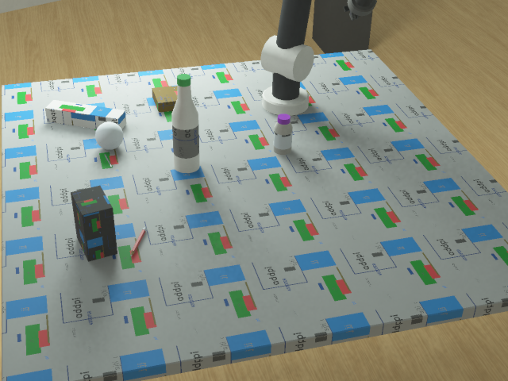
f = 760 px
which farther the ball near 109,136 or the box near 94,223	ball
the point at 207,116 camera depth (m)	1.99
range to the bottle near 185,128 (m)	1.70
the point at 412,22 depth (m)	4.66
the point at 299,55 camera distance (m)	1.91
